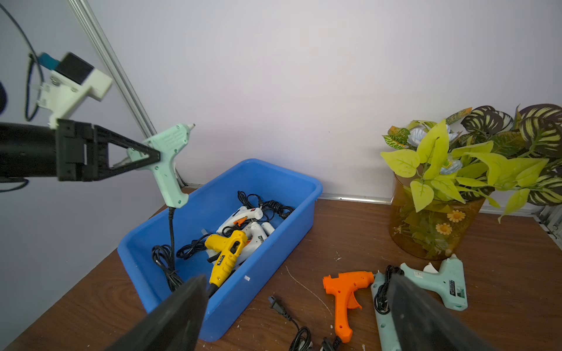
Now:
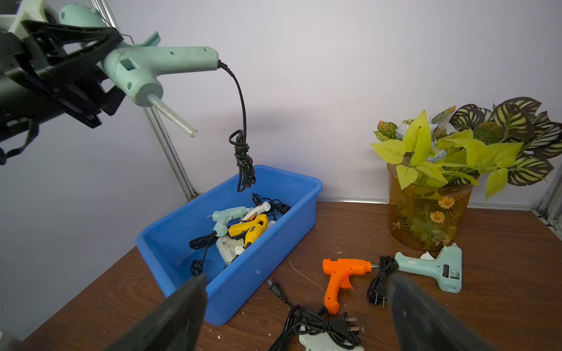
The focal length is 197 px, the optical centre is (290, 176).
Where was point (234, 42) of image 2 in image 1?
[224, 20]
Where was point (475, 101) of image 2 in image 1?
[492, 104]
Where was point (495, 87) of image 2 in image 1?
[515, 88]
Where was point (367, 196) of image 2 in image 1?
[366, 196]
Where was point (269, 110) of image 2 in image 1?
[265, 101]
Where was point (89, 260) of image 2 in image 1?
[68, 263]
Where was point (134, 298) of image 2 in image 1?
[121, 306]
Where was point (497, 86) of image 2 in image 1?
[518, 87]
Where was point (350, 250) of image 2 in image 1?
[349, 256]
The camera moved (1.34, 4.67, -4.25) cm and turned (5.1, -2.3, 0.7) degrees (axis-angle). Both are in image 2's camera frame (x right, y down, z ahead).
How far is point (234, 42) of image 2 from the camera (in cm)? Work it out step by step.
Match in image 1: (224, 20)
Lens distortion: small, but non-square pixels can throw off triangulation
Estimated depth: about 55.5 cm
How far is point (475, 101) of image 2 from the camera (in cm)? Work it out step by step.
Match in image 1: (492, 104)
Lens distortion: small
With the camera's turn undone = (492, 104) rotated by (-5.1, 2.3, -0.7) degrees = (502, 118)
Shift in x = 502 - 475 = 27 px
Pixels from centre = 502 - 290 = 212 px
Depth = (focal length * move right - pixels from centre * move ahead) / shift = (197 * 1.34 - 212 * (-4.25)) / 27 = (263.98 - (-901)) / 27 = 1164.98 / 27 = 43.1 cm
